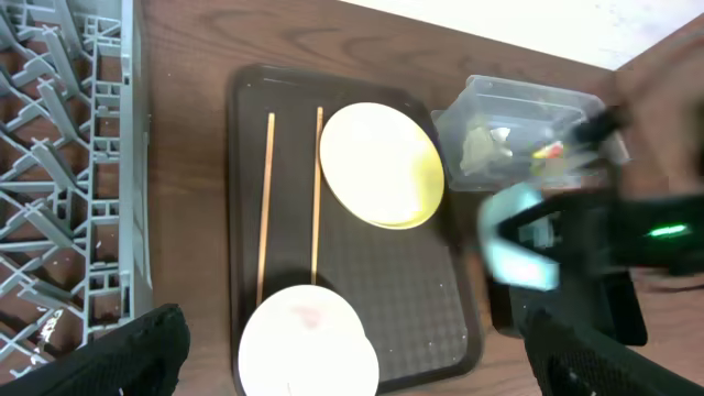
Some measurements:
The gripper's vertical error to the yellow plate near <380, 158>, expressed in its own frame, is 96 mm down.
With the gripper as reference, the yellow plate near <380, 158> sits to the right.
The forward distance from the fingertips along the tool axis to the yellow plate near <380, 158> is 396 mm.
